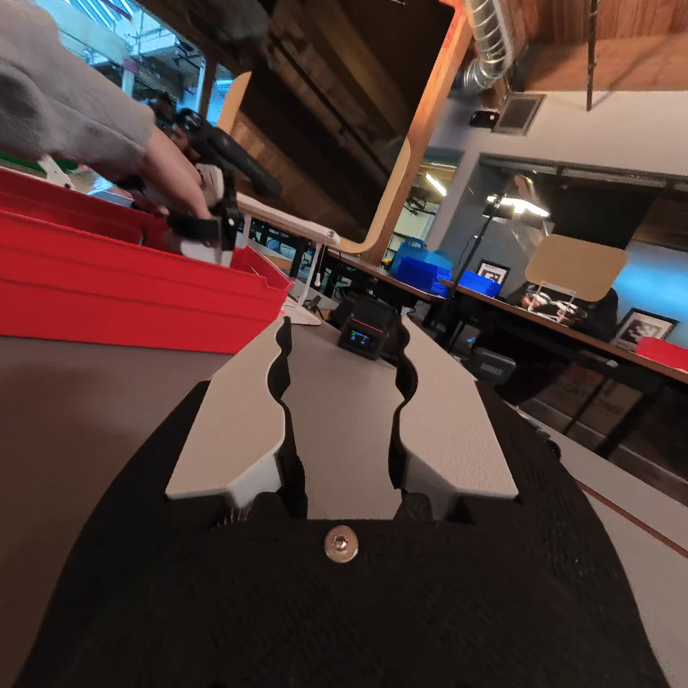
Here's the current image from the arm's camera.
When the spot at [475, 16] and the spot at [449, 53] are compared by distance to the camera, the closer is the spot at [475, 16].
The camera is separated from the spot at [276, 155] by 51 cm.
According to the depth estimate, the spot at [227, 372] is 10 cm from the camera.
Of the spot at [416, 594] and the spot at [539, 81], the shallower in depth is the spot at [416, 594].
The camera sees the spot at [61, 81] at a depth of 20 cm.
